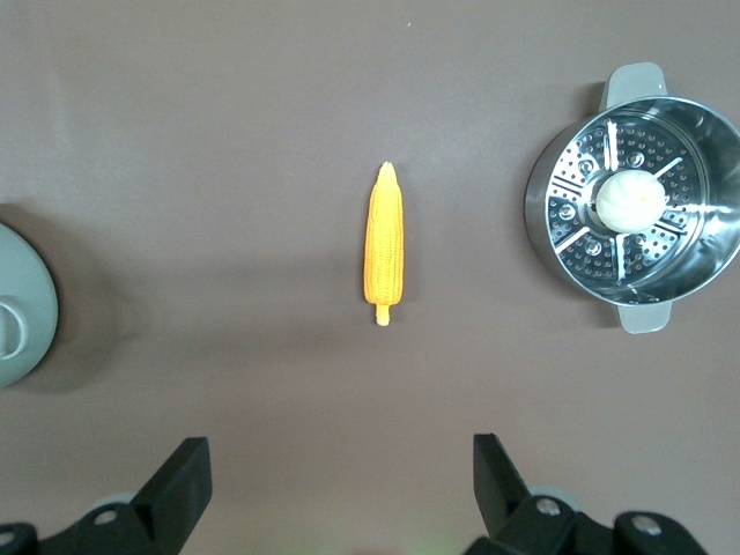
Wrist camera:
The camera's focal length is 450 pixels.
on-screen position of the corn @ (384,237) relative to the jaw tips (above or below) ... above
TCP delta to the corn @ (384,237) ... right: 2.9cm; up: 6.5cm; forward: 40.3cm
